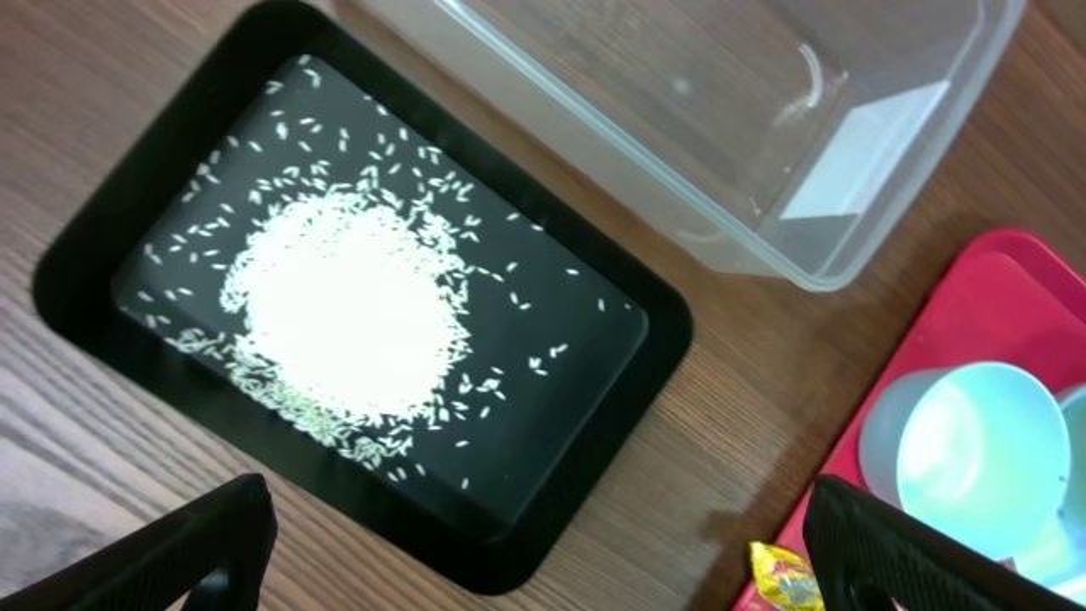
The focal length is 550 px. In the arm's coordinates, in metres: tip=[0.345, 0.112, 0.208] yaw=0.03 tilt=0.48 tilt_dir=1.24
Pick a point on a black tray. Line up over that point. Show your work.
Black tray: pixel (481, 532)
Going straight down, the gripper lands at: (472, 363)
Gap right in the image: about 0.006 m
Gap up in the image: about -0.096 m
Image right, in the arm's axes = (cos(yaw), sin(yaw)) = (cos(0.03), sin(0.03)) = (1.000, 0.030)
Image up, in the arm's axes = (-sin(yaw), cos(yaw)) = (-0.030, 1.000)
Move = gap right * image right + gap up * image up = 0.006 * (1.000, 0.030) + (-0.096) * (-0.030, 1.000) = (0.009, -0.096) m
Target = tip + move = (0.345, 0.112) + (0.009, -0.096) = (0.354, 0.016) m
Length of the move = sqrt(0.009^2 + (-0.096)^2) = 0.096 m
Lined up to begin with (within 0.02 m)? 0.096 >= 0.02, so no
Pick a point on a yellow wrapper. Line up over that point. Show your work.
Yellow wrapper: pixel (786, 582)
Going straight down, the gripper lands at: (472, 363)
Gap right in the image: about 0.195 m
Gap up in the image: about -0.138 m
Image right, in the arm's axes = (cos(yaw), sin(yaw)) = (cos(0.03), sin(0.03)) = (1.000, 0.030)
Image up, in the arm's axes = (-sin(yaw), cos(yaw)) = (-0.030, 1.000)
Move = gap right * image right + gap up * image up = 0.195 * (1.000, 0.030) + (-0.138) * (-0.030, 1.000) = (0.199, -0.132) m
Target = tip + move = (0.345, 0.112) + (0.199, -0.132) = (0.544, -0.020) m
Length of the move = sqrt(0.199^2 + (-0.132)^2) = 0.239 m
Lined up to begin with (within 0.02 m)? 0.239 >= 0.02, so no
